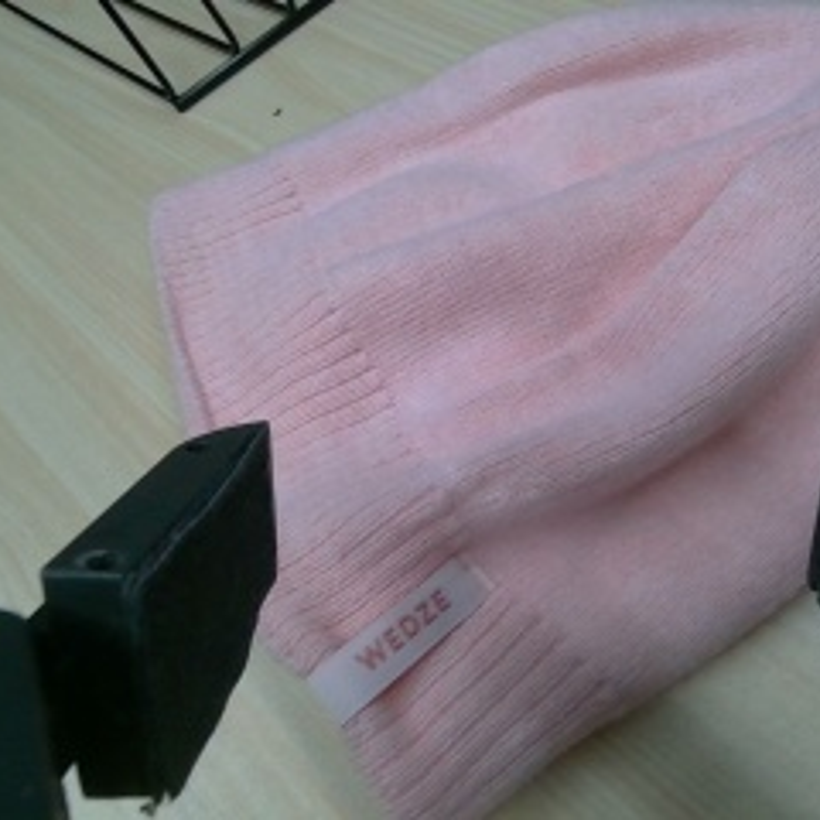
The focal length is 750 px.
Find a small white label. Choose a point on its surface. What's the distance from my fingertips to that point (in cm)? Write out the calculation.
Where the fingertips would meet: pixel (528, 453), depth ≈ 11.2 cm
Small white label: pixel (353, 674), depth ≈ 13.2 cm
Forward = object depth - fingertip depth = 13.2 - 11.2 = 2.0 cm
Right of the fingertips ≈ -3.0 cm
Down from the fingertips ≈ 4.1 cm
Total distance = √(forward² + right² + down²) = √(2.0² + (-3.0)² + 4.1²) = 5.5 cm
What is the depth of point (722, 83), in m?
0.20
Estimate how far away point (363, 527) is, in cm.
14.3
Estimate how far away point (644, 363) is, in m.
0.15
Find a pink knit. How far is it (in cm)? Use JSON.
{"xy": [555, 295], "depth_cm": 17.1}
